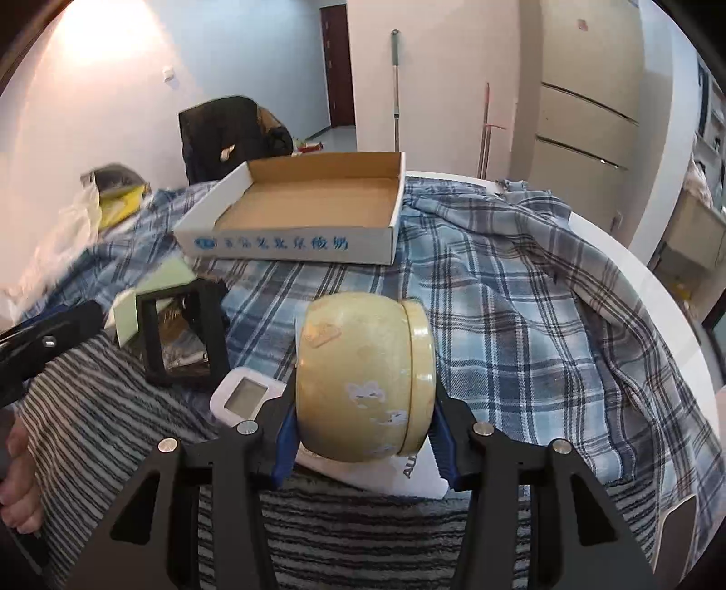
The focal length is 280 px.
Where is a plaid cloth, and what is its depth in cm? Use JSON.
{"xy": [522, 295], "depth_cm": 21.6}
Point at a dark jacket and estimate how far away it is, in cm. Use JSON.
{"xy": [227, 132], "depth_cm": 115.1}
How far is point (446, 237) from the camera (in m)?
0.274
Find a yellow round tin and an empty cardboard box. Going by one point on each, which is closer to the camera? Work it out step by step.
Yellow round tin: at (363, 377), depth ≈ 8.1 cm
Empty cardboard box: at (309, 218), depth ≈ 30.1 cm
Depths: 8.1 < 30.1
Closer: yellow round tin
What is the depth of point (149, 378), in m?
0.158
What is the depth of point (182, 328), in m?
0.203
